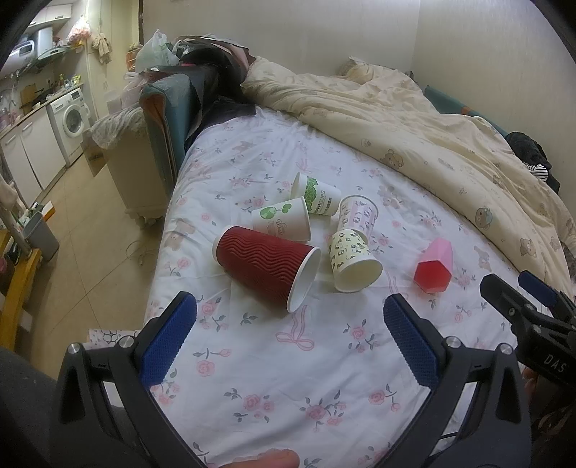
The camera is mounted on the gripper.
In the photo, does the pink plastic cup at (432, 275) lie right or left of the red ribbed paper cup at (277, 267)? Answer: right
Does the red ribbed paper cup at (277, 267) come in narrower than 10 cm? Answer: yes
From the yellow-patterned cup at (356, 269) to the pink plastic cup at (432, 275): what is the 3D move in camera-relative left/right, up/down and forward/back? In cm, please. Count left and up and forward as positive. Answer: (-13.9, -2.1, 1.7)
